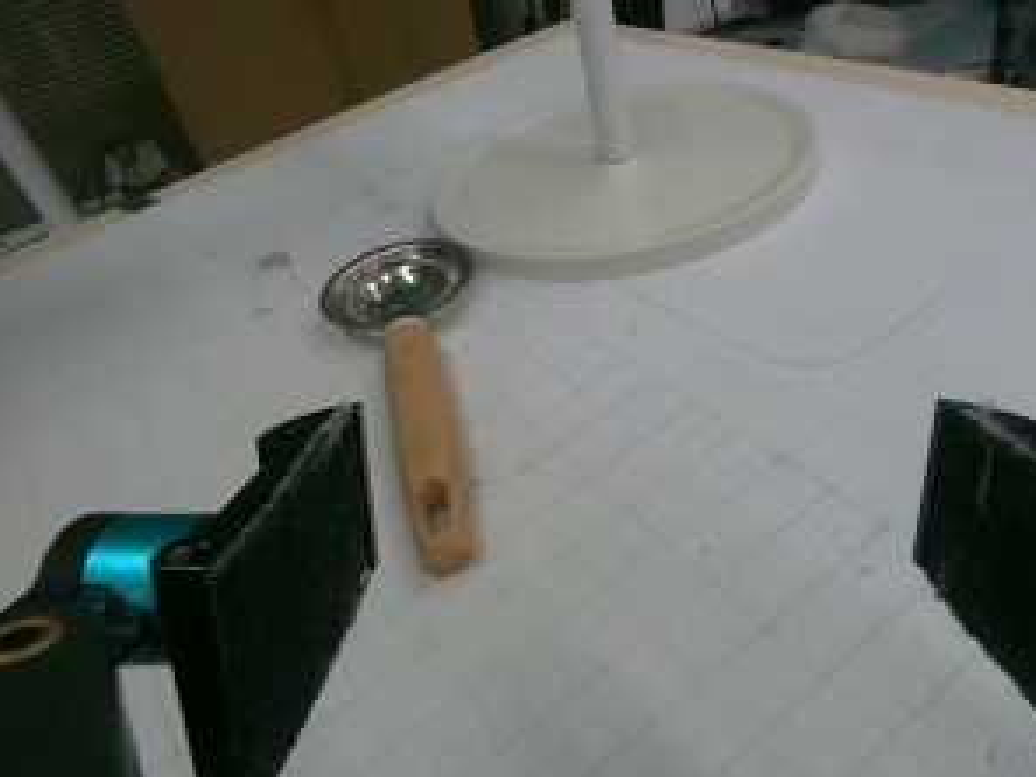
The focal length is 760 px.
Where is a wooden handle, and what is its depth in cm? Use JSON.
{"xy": [421, 404], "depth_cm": 26.9}
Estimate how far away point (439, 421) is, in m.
0.263
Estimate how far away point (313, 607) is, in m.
0.080
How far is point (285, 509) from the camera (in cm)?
7.5
